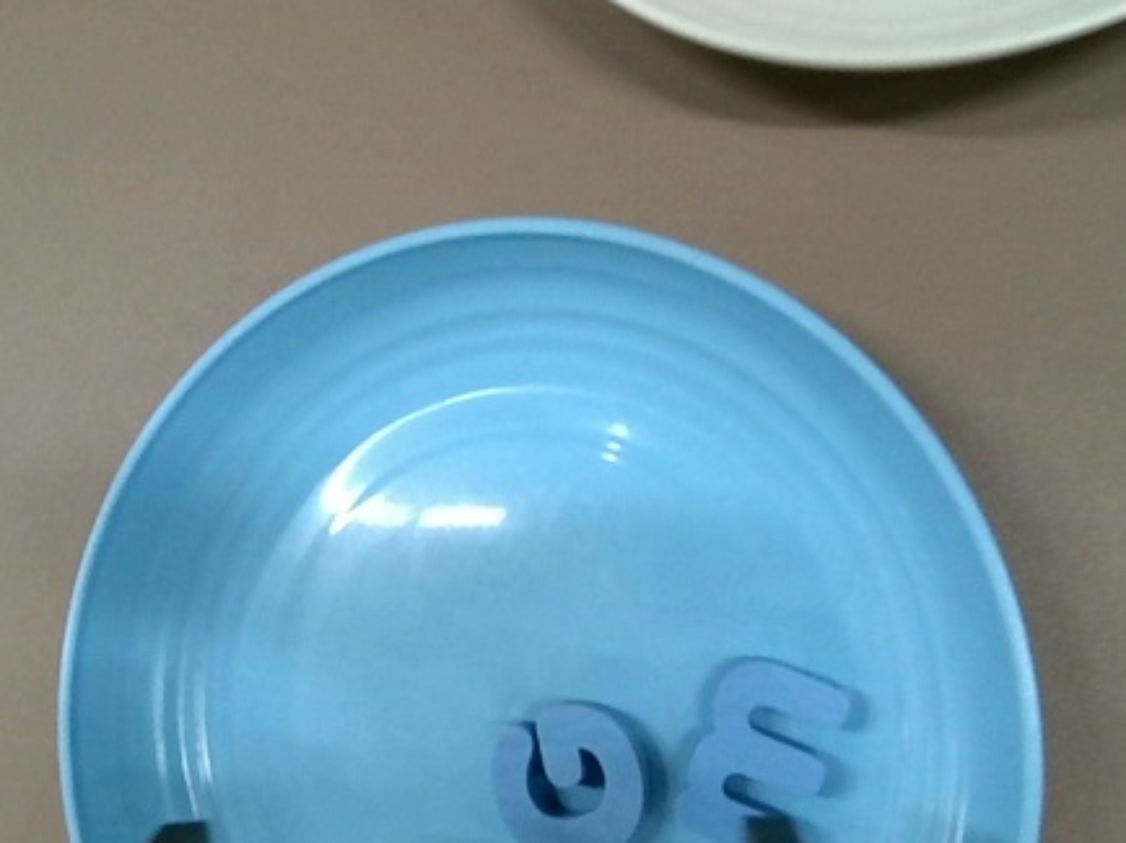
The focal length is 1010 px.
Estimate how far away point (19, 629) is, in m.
0.261
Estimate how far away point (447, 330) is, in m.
0.216
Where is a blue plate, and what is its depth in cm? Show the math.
Pixel: (507, 478)
Edge pixels: (65, 659), (1025, 653)
Apparent size = sqrt((1025 - 65)^2 + (659 - 653)^2) = 960 px
Physical size: about 19.4 cm
Depth = focal length * physical size / apparent size = 1010 * 19.4 / 960 = 20.4 cm
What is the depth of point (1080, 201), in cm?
19.3
